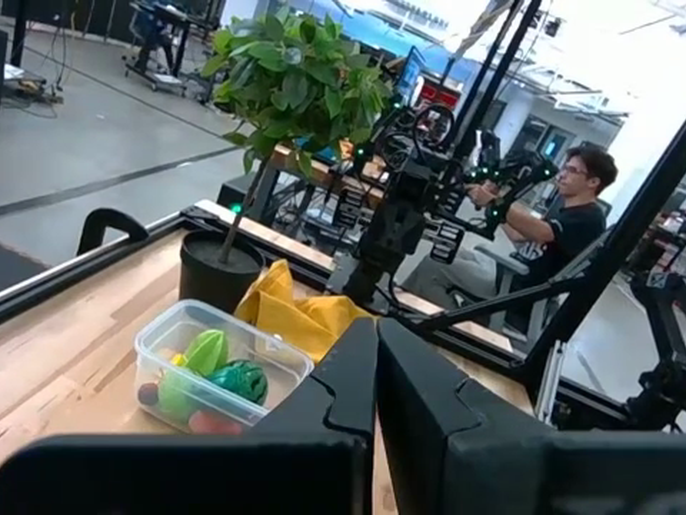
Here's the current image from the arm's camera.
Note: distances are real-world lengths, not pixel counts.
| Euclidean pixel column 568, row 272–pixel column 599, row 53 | 407 cm. |
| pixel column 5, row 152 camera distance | 271 cm. |
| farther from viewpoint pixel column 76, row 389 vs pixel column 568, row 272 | Pixel column 568, row 272. |
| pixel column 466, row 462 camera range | 5 cm. |
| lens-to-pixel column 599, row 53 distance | 401 cm. |
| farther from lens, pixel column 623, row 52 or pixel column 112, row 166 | Pixel column 623, row 52. |
